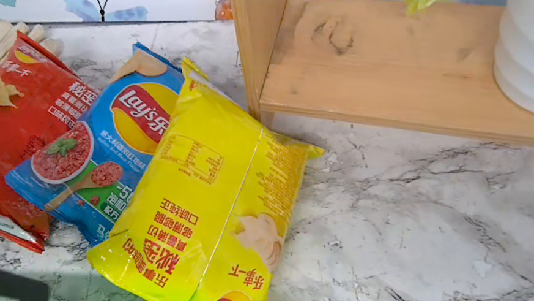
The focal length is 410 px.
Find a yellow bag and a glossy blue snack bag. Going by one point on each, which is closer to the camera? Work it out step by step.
Yellow bag: at (191, 249), depth ≈ 32.9 cm
Glossy blue snack bag: at (81, 175), depth ≈ 38.7 cm
Comparison: 32.9 < 38.7
Closer to the camera: yellow bag
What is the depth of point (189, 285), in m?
0.33
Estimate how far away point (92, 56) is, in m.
0.58
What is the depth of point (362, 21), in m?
0.42
